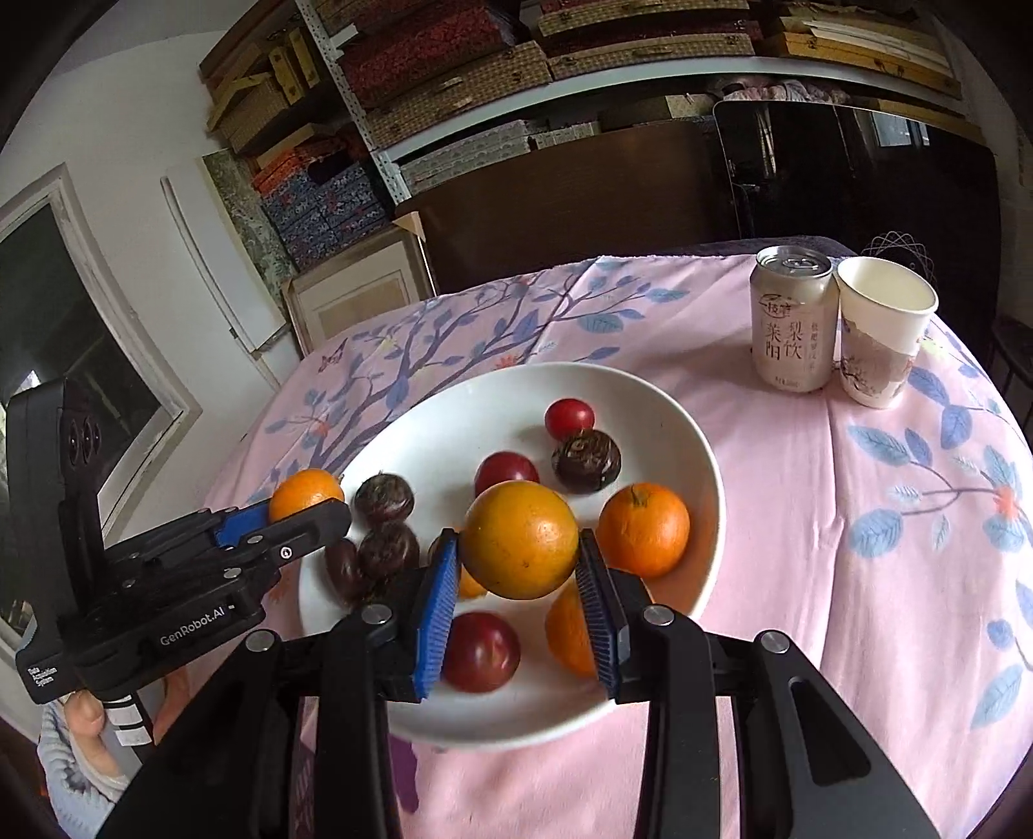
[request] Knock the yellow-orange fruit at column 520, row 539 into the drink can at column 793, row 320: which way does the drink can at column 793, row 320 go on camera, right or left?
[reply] right
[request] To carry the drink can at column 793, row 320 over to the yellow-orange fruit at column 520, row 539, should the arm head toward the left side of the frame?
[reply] yes
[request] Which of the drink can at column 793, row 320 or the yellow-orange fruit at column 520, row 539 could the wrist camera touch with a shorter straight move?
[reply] the yellow-orange fruit
